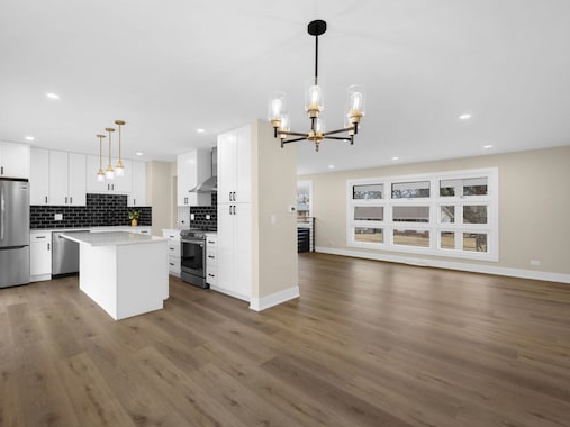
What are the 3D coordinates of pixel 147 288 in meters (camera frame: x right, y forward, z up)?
(-1.73, 3.44, -0.93)

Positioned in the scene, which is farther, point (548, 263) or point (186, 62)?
point (548, 263)

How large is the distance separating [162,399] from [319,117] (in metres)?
2.30

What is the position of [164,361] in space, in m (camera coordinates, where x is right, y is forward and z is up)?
(-1.04, 2.37, -1.25)

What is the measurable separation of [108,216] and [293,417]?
5.89m

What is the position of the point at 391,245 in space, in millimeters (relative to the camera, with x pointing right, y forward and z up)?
(2677, 7780, -812)

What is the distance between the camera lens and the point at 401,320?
356cm

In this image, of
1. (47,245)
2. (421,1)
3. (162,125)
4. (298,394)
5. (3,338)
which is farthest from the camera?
(47,245)

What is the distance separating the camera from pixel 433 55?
7.59ft

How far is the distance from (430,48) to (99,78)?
2.71 meters

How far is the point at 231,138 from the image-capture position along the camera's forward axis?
13.4 feet

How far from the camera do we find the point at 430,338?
10.2 feet

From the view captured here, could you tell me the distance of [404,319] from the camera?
3.60 m

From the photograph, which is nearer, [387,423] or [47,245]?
[387,423]

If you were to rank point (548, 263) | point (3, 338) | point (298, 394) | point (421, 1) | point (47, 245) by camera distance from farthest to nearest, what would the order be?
point (548, 263), point (47, 245), point (3, 338), point (298, 394), point (421, 1)

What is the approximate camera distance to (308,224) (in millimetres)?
9396

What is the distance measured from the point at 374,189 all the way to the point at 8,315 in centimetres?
791

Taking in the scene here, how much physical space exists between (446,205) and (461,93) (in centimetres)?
447

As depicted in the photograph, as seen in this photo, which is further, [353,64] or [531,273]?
[531,273]

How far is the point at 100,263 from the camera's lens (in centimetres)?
355

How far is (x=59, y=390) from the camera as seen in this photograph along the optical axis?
6.27 ft

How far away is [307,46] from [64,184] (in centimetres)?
543

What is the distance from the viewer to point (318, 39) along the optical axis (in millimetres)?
2017
